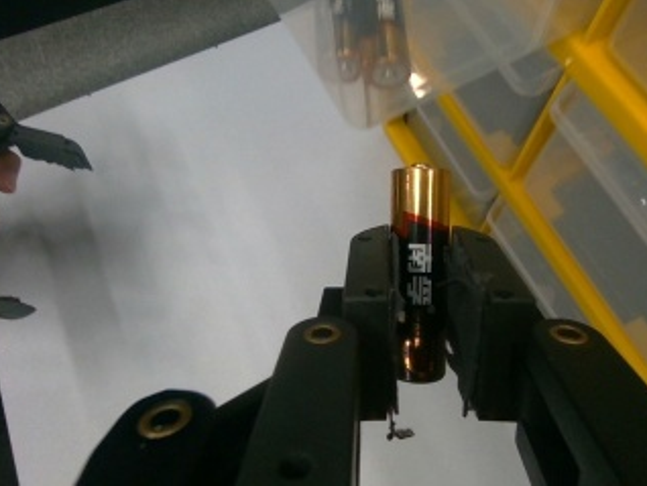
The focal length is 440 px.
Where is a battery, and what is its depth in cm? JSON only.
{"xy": [420, 181], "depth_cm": 8.9}
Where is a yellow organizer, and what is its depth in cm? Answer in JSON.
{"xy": [619, 151], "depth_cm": 15.2}
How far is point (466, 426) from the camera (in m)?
0.305
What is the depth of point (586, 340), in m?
0.067
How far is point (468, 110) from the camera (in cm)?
24.3
